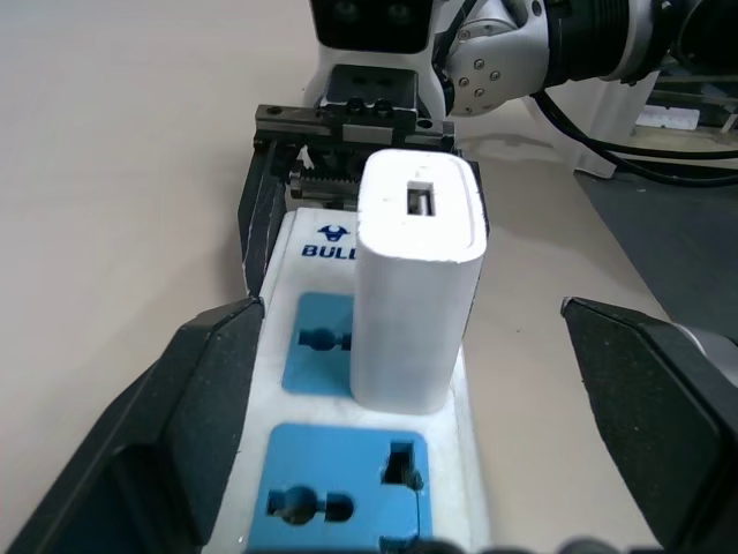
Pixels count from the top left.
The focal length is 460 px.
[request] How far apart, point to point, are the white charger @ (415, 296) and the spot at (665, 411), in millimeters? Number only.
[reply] 45
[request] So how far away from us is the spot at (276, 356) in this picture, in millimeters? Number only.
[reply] 124
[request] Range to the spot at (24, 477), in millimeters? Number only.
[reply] 121
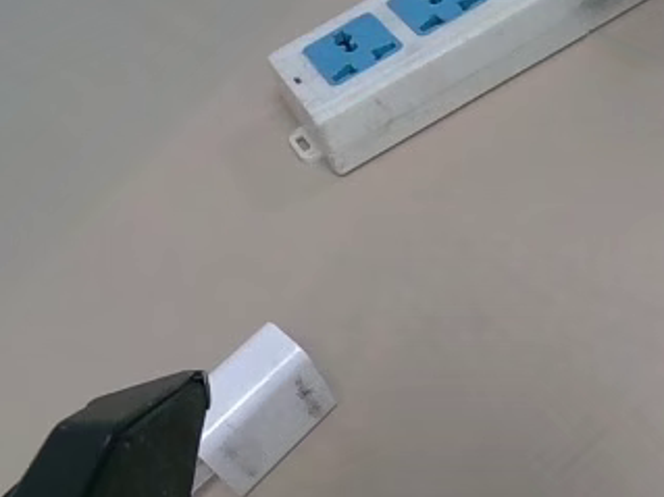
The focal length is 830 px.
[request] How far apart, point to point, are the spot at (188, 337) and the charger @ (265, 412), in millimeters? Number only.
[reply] 66
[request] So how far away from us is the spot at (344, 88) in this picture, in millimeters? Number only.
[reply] 331
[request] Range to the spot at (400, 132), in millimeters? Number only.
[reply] 337
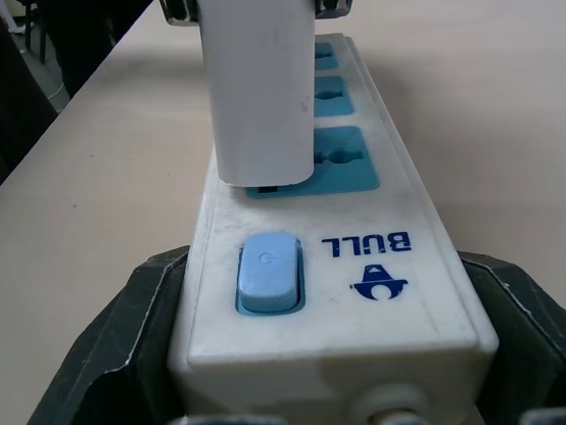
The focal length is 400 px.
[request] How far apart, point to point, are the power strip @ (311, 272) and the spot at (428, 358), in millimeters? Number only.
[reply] 24
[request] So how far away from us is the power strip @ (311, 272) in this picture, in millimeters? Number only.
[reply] 74
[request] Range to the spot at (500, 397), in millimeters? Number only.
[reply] 66
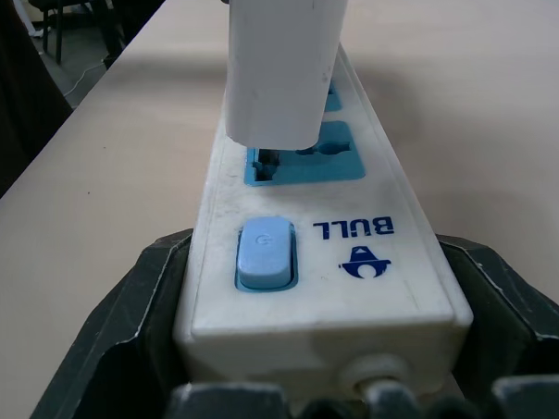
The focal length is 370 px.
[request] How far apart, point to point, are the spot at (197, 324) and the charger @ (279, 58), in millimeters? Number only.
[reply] 51
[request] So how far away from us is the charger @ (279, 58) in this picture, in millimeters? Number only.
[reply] 70
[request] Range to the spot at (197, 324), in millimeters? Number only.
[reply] 63
